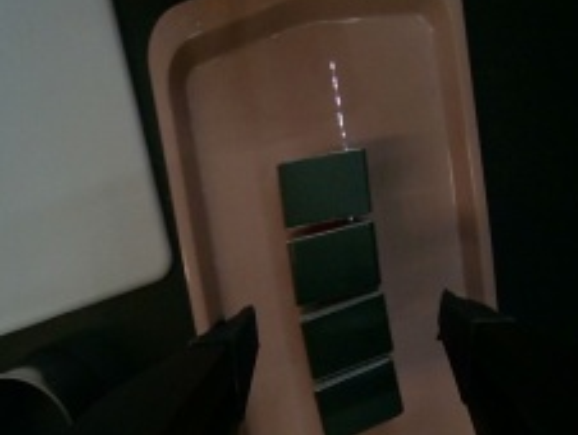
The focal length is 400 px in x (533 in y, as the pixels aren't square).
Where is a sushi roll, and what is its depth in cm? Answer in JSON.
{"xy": [338, 292], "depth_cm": 17.6}
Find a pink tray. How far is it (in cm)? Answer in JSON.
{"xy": [308, 78], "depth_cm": 20.2}
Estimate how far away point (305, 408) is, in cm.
21.6
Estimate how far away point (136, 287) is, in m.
0.199
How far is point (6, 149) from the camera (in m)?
0.184
